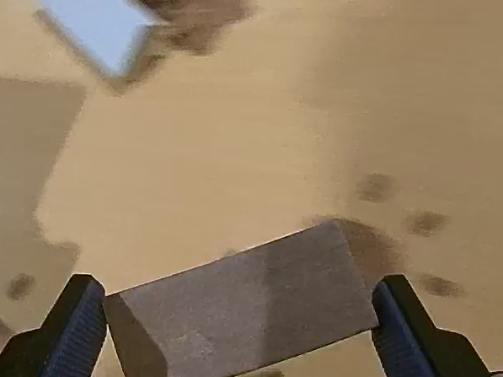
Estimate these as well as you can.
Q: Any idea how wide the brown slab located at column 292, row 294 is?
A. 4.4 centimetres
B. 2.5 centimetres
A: B.
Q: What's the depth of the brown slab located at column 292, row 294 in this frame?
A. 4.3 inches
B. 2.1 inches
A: A.
